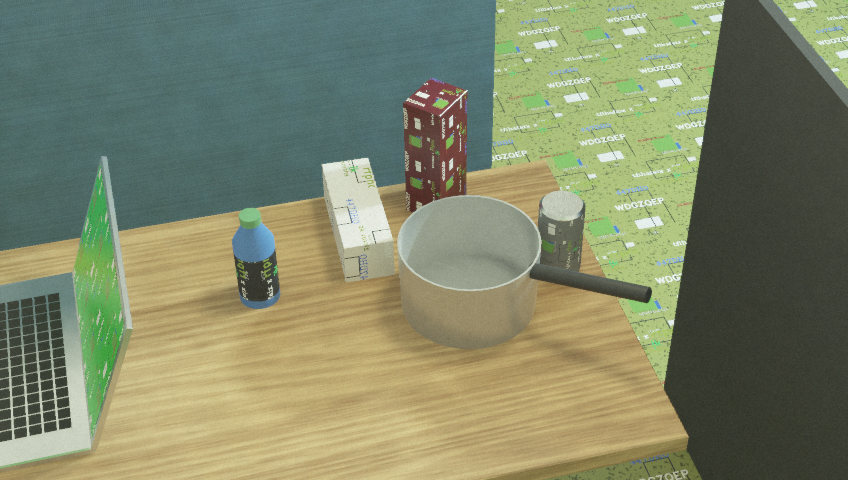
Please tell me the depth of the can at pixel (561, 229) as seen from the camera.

About 1.89 metres.

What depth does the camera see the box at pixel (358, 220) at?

About 1.96 metres.

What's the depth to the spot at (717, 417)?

About 2.40 metres.

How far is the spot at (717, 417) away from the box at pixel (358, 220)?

About 0.84 metres.

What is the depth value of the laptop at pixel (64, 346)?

About 1.85 metres.

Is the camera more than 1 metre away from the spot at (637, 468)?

Yes.

